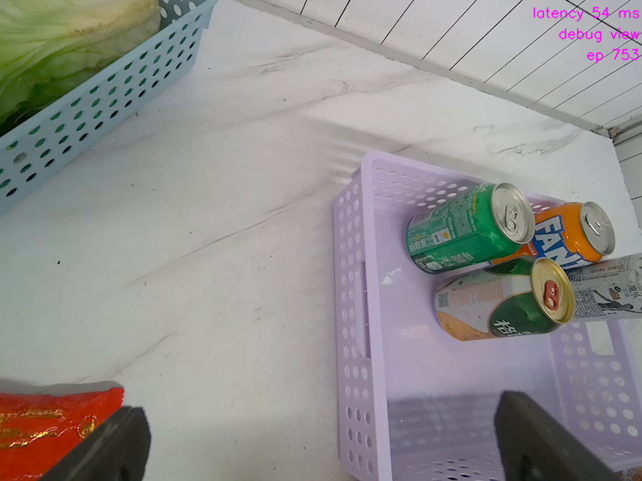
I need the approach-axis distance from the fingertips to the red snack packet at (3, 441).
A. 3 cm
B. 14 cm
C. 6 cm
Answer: C
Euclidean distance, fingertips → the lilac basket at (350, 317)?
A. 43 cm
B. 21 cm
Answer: B
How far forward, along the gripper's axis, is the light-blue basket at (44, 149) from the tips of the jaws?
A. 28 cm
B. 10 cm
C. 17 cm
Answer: C
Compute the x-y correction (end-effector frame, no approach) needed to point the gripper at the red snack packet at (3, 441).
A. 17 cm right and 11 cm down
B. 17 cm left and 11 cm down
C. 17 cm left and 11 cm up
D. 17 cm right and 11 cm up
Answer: B
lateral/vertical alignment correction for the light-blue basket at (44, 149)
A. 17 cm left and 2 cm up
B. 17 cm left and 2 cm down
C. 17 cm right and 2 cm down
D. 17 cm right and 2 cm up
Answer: A
